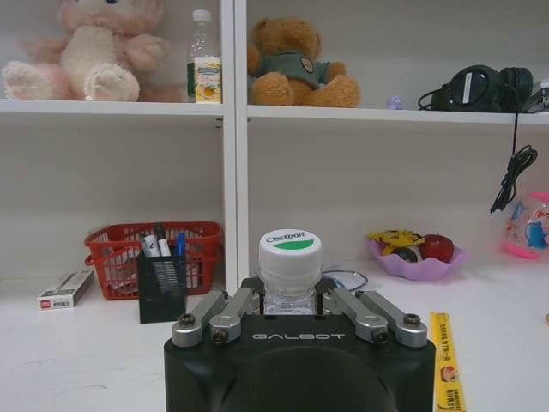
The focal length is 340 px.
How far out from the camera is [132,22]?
610 mm

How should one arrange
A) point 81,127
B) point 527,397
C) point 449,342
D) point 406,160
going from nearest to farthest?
1. point 527,397
2. point 449,342
3. point 81,127
4. point 406,160

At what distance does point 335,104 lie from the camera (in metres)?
0.60

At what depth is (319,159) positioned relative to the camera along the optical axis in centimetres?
81.7

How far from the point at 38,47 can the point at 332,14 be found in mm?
608

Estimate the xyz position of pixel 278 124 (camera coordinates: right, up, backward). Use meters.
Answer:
(0.016, 0.165, -0.652)

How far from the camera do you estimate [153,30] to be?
2.125 ft

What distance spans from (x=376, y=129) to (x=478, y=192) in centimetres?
38.1

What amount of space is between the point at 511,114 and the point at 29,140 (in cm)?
96.0

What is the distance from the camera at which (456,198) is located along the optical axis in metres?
0.90

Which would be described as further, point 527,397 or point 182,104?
point 182,104

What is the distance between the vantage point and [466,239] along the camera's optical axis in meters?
0.92

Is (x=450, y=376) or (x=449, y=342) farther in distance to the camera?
(x=449, y=342)

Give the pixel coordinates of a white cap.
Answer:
(291, 252)

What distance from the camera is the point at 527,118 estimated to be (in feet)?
2.06

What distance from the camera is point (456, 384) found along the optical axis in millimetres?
388

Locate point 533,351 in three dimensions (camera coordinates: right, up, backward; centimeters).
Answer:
(36.8, -19.9, -46.4)

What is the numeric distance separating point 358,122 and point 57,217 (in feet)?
2.19
